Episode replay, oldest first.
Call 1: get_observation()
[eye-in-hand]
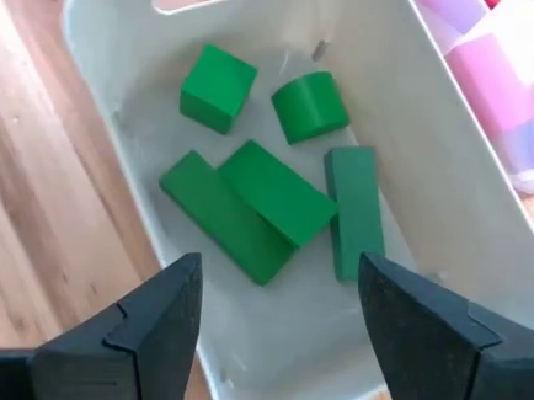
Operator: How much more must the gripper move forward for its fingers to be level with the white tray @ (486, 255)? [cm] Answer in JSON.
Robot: {"answer_cm": 6.5}
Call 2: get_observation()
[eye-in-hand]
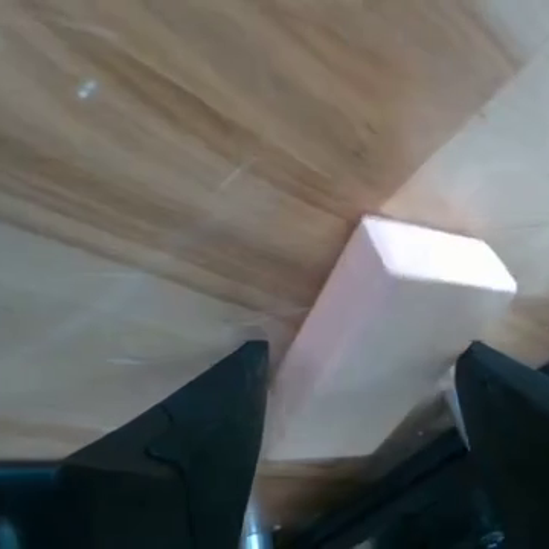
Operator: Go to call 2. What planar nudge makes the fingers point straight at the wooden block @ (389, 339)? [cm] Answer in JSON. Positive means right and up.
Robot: {"right_cm": 0.2, "up_cm": 1.2}
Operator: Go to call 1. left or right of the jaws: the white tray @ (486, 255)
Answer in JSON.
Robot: {"answer": "right"}
